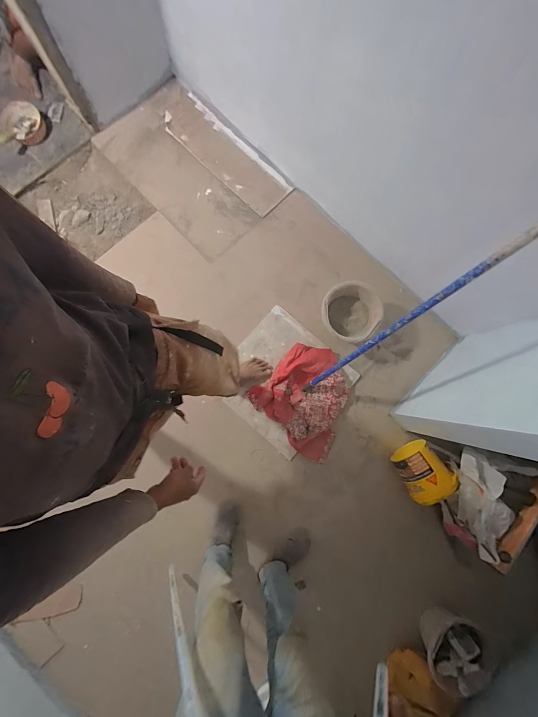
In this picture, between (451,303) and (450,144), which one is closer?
(450,144)

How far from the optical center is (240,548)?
1.166m

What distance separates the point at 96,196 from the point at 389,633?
2.322 m

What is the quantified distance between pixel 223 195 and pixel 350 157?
621mm

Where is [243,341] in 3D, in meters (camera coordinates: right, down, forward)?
(-0.113, -0.078, 1.367)

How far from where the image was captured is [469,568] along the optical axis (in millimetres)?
1328

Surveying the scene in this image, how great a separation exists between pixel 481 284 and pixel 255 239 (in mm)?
938

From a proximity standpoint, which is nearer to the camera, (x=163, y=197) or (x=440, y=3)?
(x=440, y=3)

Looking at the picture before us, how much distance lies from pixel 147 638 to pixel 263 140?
82.58 inches

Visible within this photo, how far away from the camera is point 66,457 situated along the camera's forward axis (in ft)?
0.937

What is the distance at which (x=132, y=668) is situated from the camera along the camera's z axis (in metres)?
1.136

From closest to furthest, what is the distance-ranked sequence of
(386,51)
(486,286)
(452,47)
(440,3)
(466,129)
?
1. (440,3)
2. (452,47)
3. (386,51)
4. (466,129)
5. (486,286)

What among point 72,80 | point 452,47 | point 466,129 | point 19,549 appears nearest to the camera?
point 19,549

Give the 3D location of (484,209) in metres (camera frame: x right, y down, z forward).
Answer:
(0.705, -0.485, 0.993)

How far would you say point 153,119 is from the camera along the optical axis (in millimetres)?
1465

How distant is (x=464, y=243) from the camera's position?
1154mm

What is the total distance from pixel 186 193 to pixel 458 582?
212.9cm

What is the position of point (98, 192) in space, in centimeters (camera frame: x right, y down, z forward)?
(-80.9, -78.9, 144.4)

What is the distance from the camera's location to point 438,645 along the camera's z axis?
1.129m

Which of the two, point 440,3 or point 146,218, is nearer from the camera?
point 440,3

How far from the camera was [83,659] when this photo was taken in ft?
3.787

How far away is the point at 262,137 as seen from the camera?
1.356 m

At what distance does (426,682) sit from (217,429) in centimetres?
125.3
